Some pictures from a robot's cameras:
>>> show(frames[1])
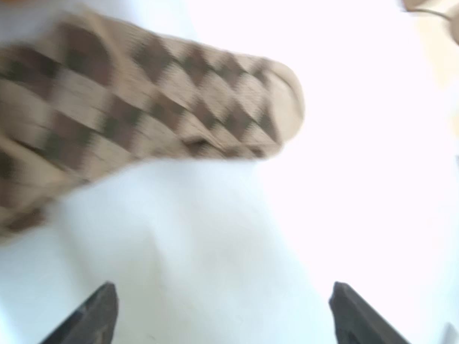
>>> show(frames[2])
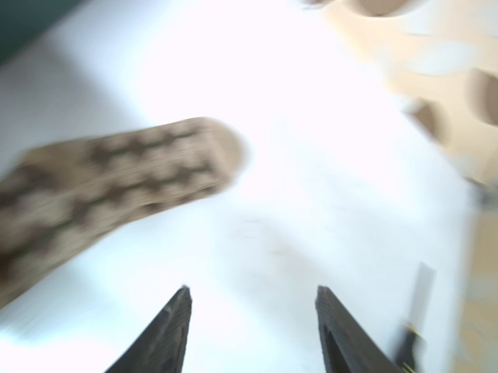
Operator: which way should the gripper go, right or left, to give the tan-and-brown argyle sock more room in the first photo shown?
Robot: right
